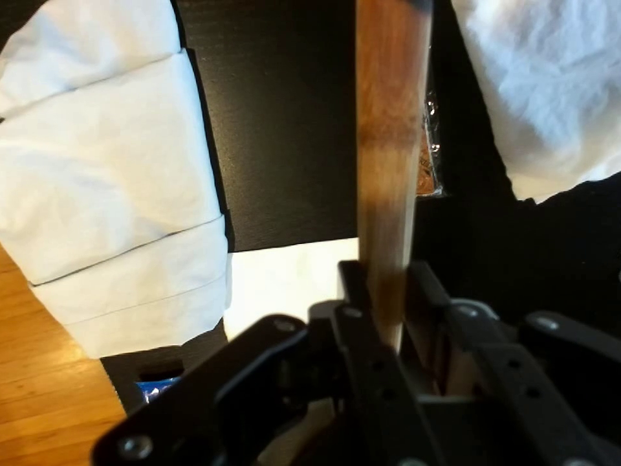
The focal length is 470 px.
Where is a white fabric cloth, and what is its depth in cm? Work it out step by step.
Location: (81, 177)
Edges: (9, 40), (225, 292)
Apparent size = sqrt((225 - 9)^2 + (292 - 40)^2) = 332 px
Actual size: about 27.0 cm
Distance from the camera = focal length * actual size / apparent size = 470 * 27.0 / 332 = 38.2 cm
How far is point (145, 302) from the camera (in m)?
0.43
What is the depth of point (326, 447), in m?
0.09
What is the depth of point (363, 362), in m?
0.10
